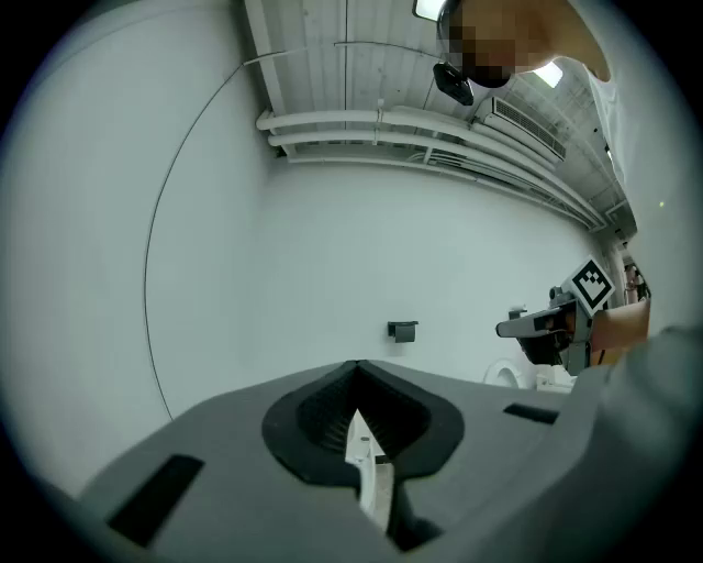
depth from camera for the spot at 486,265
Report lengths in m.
Maybe 1.244 meters.
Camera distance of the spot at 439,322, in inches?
44.4 inches or so.
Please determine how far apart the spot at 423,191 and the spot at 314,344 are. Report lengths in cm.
Around 161.6 centimeters, point to point.
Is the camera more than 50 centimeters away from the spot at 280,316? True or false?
True.
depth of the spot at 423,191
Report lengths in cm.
The depth is 139.6 centimeters.
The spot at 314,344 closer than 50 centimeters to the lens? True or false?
False.
